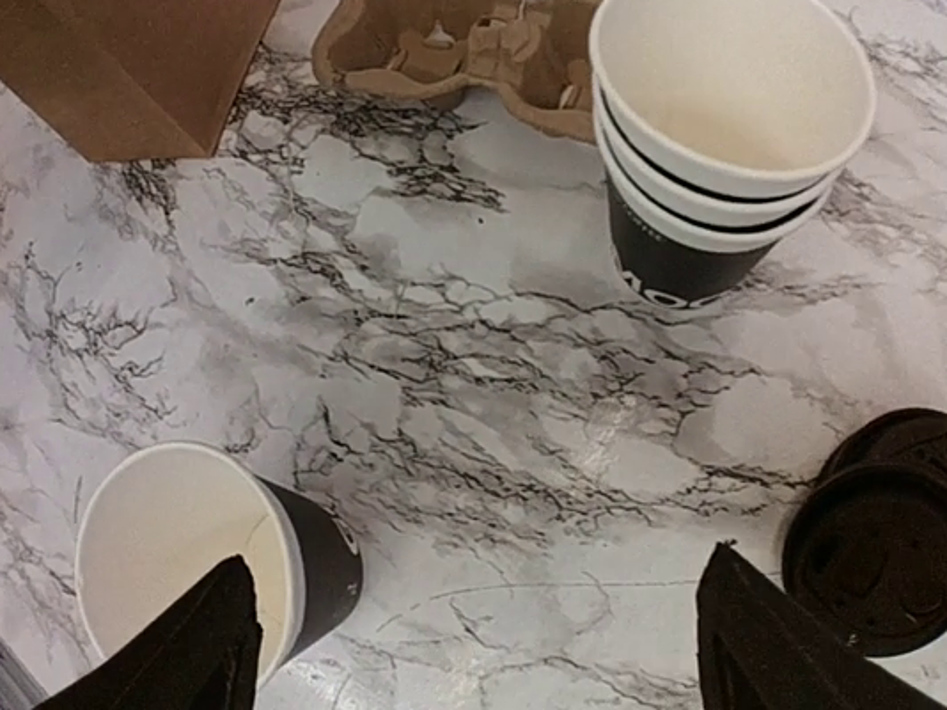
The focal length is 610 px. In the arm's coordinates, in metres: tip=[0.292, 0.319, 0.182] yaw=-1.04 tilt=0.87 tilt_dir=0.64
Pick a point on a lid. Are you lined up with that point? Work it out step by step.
Lid: pixel (882, 560)
Going straight down, the gripper lands at: (527, 555)
Gap right in the picture ≈ 0.142 m
Gap up in the picture ≈ -0.016 m
Picture right, in the arm's axes = (cos(yaw), sin(yaw)) = (cos(-1.04), sin(-1.04)) = (0.506, -0.862)
Picture up, in the arm's axes = (-sin(yaw), cos(yaw)) = (0.862, 0.506)
Move = gap right · picture right + gap up · picture up = 0.142 · (0.506, -0.862) + (-0.016) · (0.862, 0.506) = (0.058, -0.130) m
Target = tip + move = (0.292, 0.319) + (0.058, -0.130) = (0.350, 0.189) m
Distance to move = √(0.058² + (-0.130)²) = 0.142 m
Lined up (within 0.02 m)? 0.142 ≥ 0.02, so no
